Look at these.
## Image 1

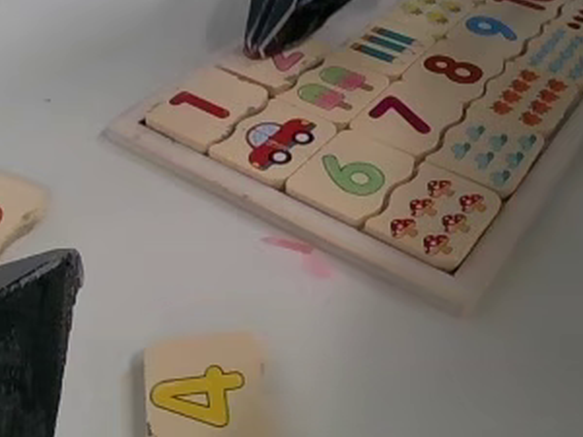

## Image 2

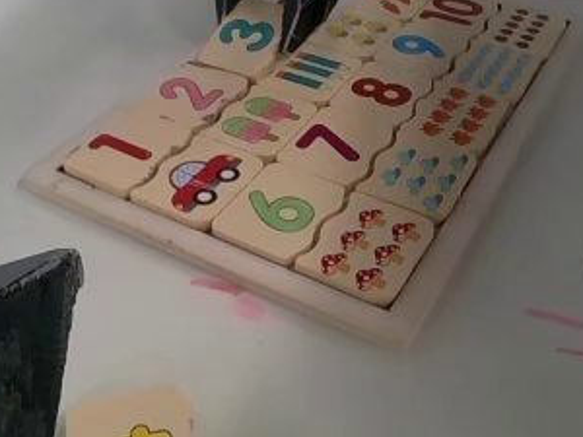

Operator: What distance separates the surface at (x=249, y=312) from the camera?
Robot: ~210 millimetres
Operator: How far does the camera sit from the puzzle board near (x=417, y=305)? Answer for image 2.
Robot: ~213 millimetres
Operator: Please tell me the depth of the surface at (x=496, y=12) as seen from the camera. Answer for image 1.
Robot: ~328 millimetres
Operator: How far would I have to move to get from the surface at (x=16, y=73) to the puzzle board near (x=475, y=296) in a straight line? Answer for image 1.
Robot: ~191 millimetres
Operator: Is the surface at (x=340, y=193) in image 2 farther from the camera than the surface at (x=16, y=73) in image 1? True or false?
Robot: False
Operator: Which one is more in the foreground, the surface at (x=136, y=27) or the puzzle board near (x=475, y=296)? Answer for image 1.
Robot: The puzzle board near (x=475, y=296)
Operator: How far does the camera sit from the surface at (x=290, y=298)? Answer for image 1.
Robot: ~210 millimetres
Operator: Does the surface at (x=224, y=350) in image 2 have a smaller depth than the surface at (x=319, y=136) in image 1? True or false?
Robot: True
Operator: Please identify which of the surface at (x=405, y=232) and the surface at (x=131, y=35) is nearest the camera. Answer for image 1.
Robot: The surface at (x=405, y=232)
